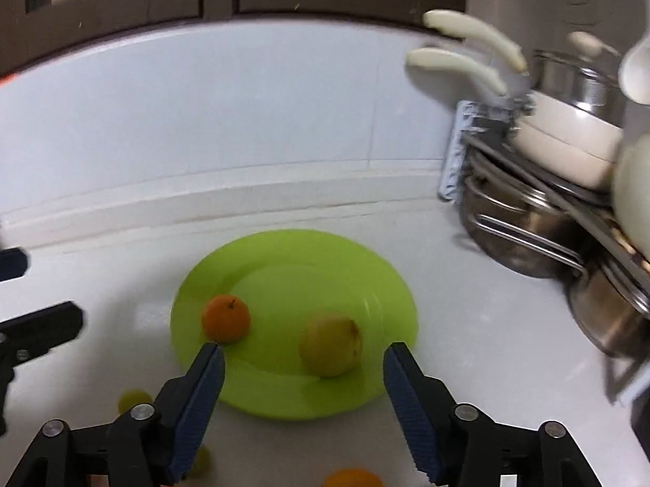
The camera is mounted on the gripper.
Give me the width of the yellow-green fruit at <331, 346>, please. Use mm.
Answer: 47 millimeters
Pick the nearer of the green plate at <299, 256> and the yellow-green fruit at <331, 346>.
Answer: the yellow-green fruit
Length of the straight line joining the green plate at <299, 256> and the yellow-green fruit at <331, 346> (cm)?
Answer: 14.6 centimeters
